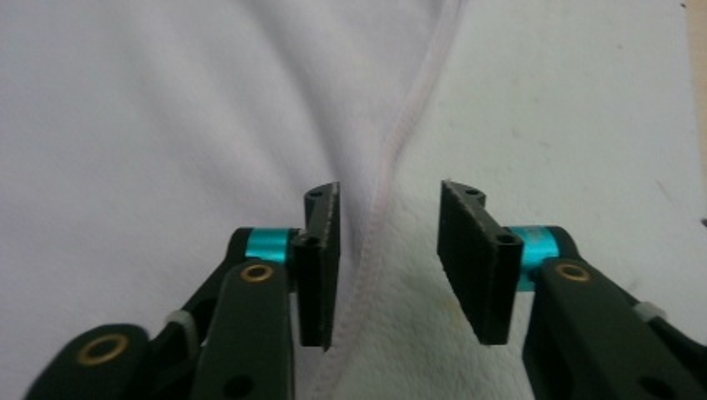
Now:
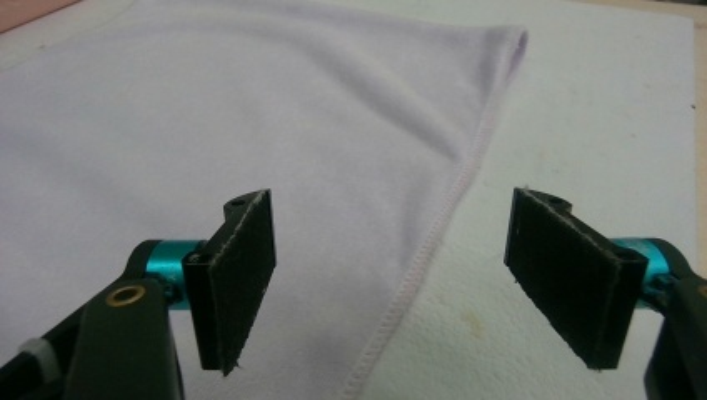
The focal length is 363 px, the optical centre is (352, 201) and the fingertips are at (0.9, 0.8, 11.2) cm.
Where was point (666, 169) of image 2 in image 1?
[659, 85]
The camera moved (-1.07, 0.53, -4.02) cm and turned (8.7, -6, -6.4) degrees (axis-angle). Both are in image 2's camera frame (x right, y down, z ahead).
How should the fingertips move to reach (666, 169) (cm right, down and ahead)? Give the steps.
Match in image 1: (659, 85)
Lens distortion: small
With the camera's turn undone = (659, 85) rotated by (-8.7, 6, 6.4) degrees = (729, 174)
Disparity in x = 729 - 666 = 63 px
Pixels from centre = 729 - 352 = 377 px
Depth = (focal length * move right - pixels from centre * move ahead) / disparity = (363 * (-1.07) - 377 * (-4.02)) / 63 = (-388.41 - (-1515.54)) / 63 = 1127.13 / 63 = 17.9 cm
Right of the camera ≈ 15.7 cm
Down from the camera ≈ -1.6 cm
From the fingertips = (right, down, depth) - fingertips = (15.7, -1.6, 17.9) - (0.9, 0.8, 11.2) = (14.8, -2.4, 6.7) cm
Between the fingers? no
